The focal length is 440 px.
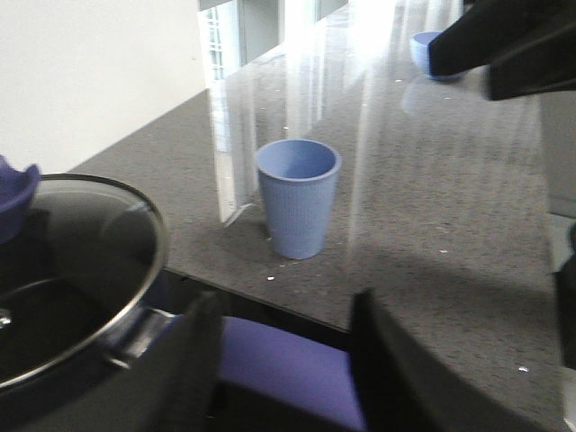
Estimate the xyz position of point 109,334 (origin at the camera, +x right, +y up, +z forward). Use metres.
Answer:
(-0.080, -0.060, 0.199)

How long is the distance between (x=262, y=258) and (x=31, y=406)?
0.934 ft

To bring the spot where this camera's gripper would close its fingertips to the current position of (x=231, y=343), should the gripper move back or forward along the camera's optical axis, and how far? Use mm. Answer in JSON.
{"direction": "forward", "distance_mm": 72}

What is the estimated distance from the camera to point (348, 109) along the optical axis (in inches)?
31.16

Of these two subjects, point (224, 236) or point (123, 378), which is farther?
point (224, 236)

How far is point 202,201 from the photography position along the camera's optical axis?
21.70 inches

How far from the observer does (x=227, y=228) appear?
19.94 inches

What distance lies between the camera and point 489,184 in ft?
1.95

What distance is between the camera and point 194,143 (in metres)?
0.67

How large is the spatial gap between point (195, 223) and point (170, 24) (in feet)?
1.24

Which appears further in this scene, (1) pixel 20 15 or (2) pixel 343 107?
(2) pixel 343 107

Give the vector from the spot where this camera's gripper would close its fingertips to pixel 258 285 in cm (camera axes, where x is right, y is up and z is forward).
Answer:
(-2.9, -5.2, 31.5)

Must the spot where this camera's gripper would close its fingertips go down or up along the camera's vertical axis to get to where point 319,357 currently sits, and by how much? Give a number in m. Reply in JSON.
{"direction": "down", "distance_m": 0.031}

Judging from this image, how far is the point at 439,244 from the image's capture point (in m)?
0.49

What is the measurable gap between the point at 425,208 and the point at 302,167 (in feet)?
0.59

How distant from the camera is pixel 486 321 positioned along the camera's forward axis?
401mm

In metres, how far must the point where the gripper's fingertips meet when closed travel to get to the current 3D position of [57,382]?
0.13

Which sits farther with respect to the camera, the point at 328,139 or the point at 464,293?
the point at 328,139

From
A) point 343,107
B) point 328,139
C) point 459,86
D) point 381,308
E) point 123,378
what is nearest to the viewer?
point 123,378

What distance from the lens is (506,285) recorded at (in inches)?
17.27

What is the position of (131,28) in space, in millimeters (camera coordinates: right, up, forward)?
(-222, 241, 635)

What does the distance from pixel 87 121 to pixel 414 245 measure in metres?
0.45

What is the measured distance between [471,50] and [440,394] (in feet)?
0.82

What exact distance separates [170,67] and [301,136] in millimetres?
248

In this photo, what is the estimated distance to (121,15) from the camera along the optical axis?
0.61m

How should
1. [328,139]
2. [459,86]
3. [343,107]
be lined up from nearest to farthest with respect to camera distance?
[328,139] < [343,107] < [459,86]

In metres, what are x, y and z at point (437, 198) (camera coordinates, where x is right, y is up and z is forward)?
(0.189, 0.000, 0.563)
